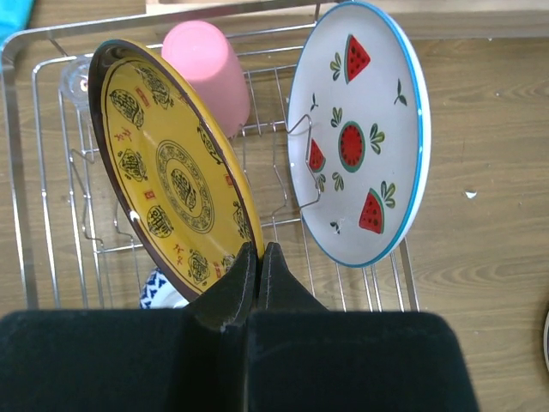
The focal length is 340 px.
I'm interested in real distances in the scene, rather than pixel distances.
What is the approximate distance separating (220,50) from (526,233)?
399 mm

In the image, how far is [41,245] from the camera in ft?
1.223

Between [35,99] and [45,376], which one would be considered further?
[35,99]

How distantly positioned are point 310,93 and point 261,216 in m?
0.144

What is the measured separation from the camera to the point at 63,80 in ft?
0.957

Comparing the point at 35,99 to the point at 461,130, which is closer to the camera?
the point at 35,99

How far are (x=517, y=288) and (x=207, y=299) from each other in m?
0.435

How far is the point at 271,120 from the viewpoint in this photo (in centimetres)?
39.4

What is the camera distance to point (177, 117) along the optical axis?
0.556 ft

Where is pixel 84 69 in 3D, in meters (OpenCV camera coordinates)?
(-0.168, -0.121, 0.292)

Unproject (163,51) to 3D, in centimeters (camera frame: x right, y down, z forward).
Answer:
(-8.8, -12.2, 26.0)

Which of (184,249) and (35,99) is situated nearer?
(184,249)

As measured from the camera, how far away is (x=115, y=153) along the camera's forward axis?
21.0 centimetres

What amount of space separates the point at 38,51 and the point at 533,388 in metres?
0.695

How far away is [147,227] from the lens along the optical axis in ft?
0.740

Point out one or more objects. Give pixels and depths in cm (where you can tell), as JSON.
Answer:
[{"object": "yellow plate", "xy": [163, 180], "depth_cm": 20.8}, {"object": "small clear glass", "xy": [75, 79]}, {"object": "pink cup", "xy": [210, 73], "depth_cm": 25.9}]

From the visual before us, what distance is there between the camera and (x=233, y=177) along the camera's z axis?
0.405 feet

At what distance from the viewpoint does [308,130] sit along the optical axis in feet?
1.150
